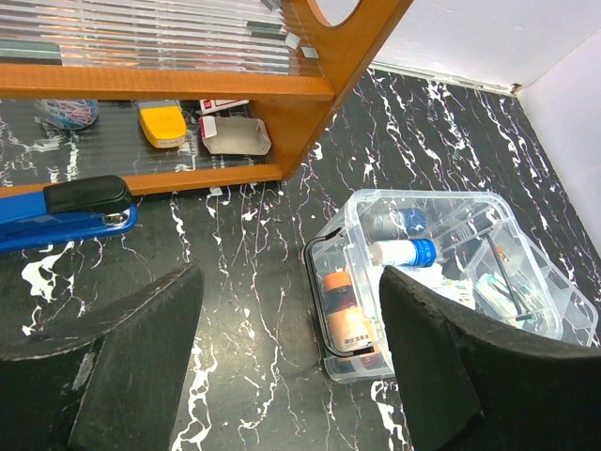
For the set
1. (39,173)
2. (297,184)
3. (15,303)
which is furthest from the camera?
(297,184)

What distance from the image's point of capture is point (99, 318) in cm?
9.1

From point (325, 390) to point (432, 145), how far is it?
42.9 centimetres

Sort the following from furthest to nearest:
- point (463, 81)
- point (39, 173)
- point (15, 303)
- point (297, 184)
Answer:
point (463, 81)
point (297, 184)
point (39, 173)
point (15, 303)

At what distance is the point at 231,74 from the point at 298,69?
66 mm

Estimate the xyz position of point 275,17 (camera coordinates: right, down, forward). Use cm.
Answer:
(-1.7, -19.9, 34.4)

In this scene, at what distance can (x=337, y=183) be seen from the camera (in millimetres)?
491

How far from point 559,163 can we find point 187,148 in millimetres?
735

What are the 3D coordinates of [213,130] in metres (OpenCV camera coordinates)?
(-0.090, -0.110, 0.413)

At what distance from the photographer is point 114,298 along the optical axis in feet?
1.090

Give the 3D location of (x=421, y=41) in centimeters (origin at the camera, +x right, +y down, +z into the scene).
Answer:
(22.4, -32.7, 64.0)

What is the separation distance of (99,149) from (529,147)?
0.752m

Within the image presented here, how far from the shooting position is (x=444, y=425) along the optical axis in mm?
85

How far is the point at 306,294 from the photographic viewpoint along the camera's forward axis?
0.406 metres

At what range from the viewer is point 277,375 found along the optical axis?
35.7 cm

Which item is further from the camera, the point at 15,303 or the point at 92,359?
the point at 15,303

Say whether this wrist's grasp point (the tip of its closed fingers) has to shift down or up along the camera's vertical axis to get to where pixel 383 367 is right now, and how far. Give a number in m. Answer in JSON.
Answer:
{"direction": "down", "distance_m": 0.094}

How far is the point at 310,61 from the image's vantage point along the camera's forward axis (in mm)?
330

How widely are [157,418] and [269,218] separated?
33.2cm

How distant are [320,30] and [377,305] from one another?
24.4 cm

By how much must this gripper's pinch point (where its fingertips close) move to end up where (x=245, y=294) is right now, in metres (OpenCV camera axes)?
(-0.048, 0.049, 0.230)

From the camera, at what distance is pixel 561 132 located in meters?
0.760

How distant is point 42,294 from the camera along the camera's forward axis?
1.025 ft

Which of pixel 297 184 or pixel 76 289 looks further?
pixel 297 184

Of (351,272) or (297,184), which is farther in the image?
(297,184)

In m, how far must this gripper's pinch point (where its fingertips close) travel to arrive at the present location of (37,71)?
0.207

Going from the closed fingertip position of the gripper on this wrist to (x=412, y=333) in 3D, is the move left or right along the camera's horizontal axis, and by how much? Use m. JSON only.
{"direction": "right", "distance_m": 0.037}
